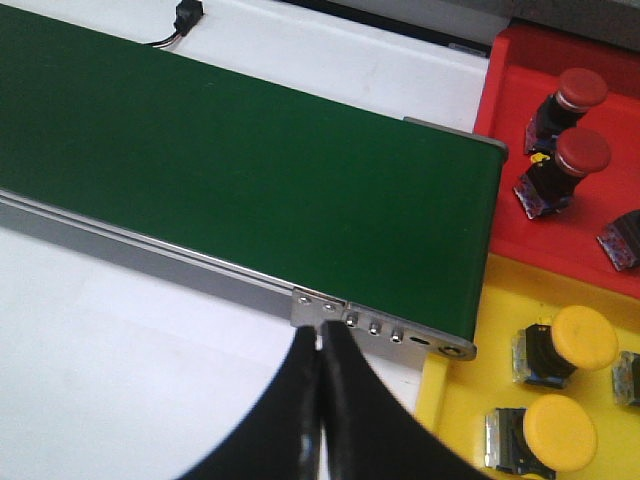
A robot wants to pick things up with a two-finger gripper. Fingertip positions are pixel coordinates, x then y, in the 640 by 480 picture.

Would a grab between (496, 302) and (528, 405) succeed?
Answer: No

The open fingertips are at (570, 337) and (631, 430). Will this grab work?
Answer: No

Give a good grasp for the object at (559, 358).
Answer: [[532, 308], [593, 394]]

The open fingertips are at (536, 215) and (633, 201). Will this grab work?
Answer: No

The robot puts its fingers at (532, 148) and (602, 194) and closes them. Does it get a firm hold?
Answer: Yes

